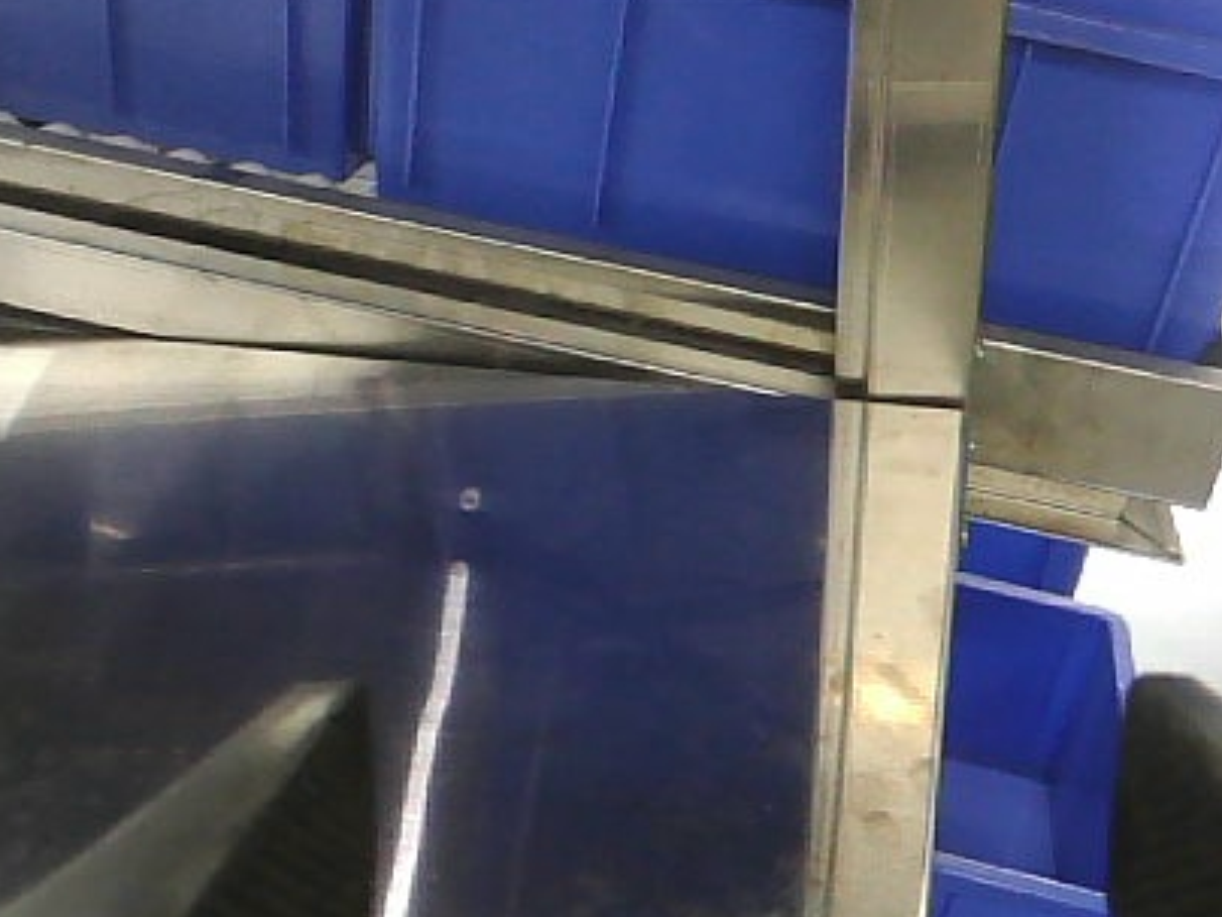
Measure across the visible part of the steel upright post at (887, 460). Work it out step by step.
True size ≈ 5.9 cm
Opposite edges: (829, 456), (964, 466)
Size in the image = sqrt((964 - 829)^2 + (466 - 456)^2) = 135 px
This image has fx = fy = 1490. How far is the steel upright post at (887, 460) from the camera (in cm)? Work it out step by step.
Depth = focal length * true size / size in the image = 1490 * 5.9 / 135 = 65.1 cm
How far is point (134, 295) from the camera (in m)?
0.74
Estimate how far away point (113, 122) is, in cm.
85.1
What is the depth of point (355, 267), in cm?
76.3
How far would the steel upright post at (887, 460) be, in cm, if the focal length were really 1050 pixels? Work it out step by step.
Depth = focal length * true size / size in the image = 1050 * 5.9 / 135 = 45.9 cm
